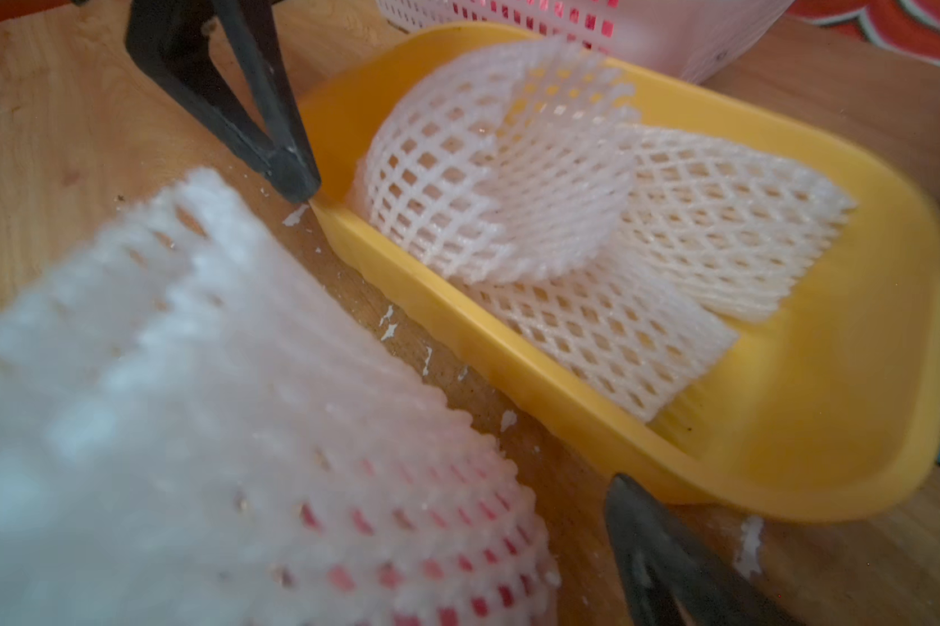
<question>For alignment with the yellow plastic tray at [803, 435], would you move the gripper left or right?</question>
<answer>Right.</answer>
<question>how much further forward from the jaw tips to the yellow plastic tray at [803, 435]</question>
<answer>About 3.1 cm.</answer>
